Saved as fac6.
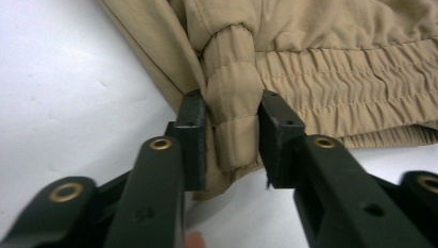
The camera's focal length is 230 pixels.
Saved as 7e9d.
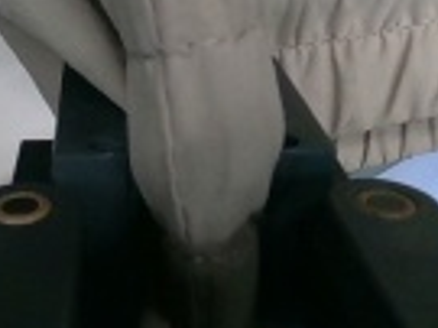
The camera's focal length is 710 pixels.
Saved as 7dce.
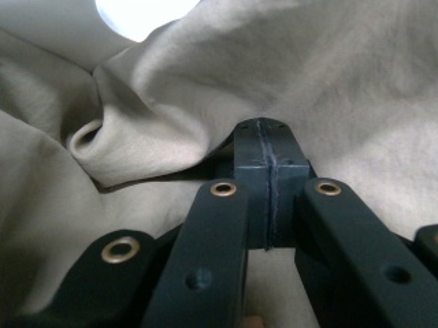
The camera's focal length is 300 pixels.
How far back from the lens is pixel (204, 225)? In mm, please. 67 millimetres
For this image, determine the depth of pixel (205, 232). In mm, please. 65 millimetres
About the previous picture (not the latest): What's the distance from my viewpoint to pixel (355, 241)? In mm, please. 77 millimetres
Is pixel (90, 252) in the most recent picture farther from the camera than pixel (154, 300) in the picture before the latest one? nope
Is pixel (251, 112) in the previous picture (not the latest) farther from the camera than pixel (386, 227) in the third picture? yep
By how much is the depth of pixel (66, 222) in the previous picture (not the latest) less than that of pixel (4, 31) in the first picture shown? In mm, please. 23 millimetres
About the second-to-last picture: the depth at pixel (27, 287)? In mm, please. 66 millimetres
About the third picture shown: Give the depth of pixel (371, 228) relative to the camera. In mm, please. 63 millimetres
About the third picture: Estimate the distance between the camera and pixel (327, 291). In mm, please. 67 millimetres
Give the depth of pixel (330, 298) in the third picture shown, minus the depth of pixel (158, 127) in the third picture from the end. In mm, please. -38 millimetres
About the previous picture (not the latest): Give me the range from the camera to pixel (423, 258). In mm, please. 74 millimetres
